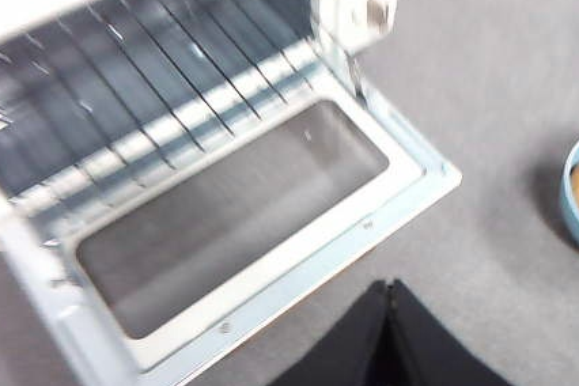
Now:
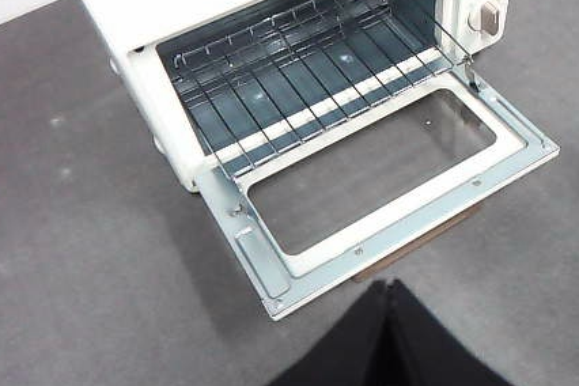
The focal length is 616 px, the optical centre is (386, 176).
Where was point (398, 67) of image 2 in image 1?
[262, 71]
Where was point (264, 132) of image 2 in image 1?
[83, 167]
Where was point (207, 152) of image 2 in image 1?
[9, 197]
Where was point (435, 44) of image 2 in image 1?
[311, 37]
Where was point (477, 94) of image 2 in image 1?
[365, 106]
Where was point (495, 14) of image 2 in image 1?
[384, 9]
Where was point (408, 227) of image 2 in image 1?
[285, 292]
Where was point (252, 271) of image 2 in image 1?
[83, 367]
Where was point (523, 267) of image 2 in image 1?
hidden
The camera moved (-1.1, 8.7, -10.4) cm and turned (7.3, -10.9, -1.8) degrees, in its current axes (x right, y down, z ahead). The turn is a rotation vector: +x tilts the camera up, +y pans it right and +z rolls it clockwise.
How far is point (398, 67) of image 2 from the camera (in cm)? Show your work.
In image 1: (262, 71)
Lens distortion: small
Without the rotation = (262, 71) rotated by (-7.3, 10.9, 1.8) degrees = (384, 150)
Disparity in y = 150 - 67 = 83 px
Pixels from centre = 150 - 176 = -26 px
Depth = (focal length * move down - pixels from centre * move ahead) / disparity = (616 * 8.7 - (-26) * (-10.4)) / 83 = (5359.2 - 270.4) / 83 = 5088.8 / 83 = 61.3 cm
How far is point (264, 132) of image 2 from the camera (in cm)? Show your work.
In image 1: (83, 167)
Lens distortion: small
Without the rotation = (83, 167) rotated by (-7.3, 10.9, 1.8) degrees = (216, 237)
Disparity in y = 237 - 132 = 105 px
Pixels from centre = 237 - 176 = 61 px
Depth = (focal length * move down - pixels from centre * move ahead) / disparity = (616 * 8.7 - 61 * (-10.4)) / 105 = (5359.2 - (-634.4)) / 105 = 5993.6 / 105 = 57.1 cm
